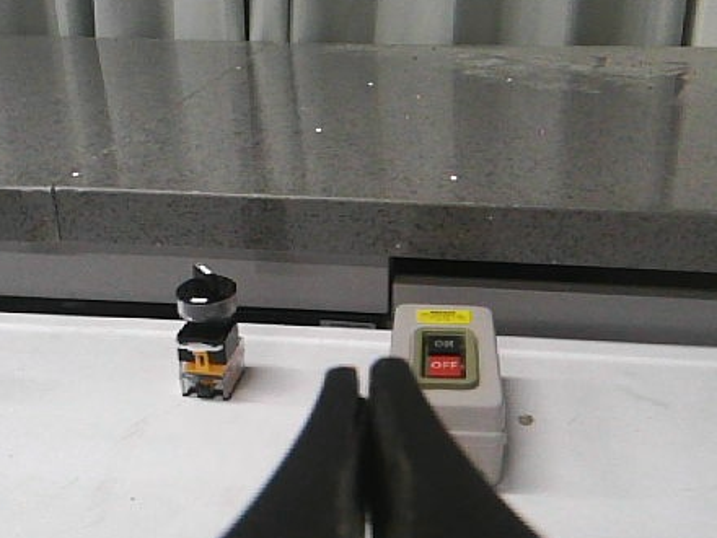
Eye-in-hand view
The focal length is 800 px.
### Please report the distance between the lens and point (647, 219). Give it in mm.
490 mm

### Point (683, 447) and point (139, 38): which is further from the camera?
point (139, 38)

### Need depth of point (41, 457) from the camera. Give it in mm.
431 mm

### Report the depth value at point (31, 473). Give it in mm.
418 mm

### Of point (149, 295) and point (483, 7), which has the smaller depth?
point (149, 295)

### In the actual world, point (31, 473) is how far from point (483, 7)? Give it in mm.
873 mm

